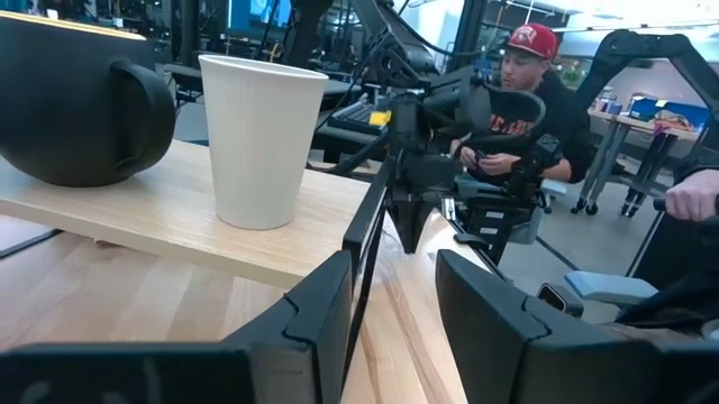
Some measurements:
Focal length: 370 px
(1) Would a rightward swipe starting at the dark mug @ [88, 106], as seen by the camera, head toward the cup @ [263, 95]?
Solution: yes
(2) Suppose the dark mug @ [88, 106] is centered in the frame; which way should the camera turn to center the cup @ [263, 95] instead, right or left?
Solution: right
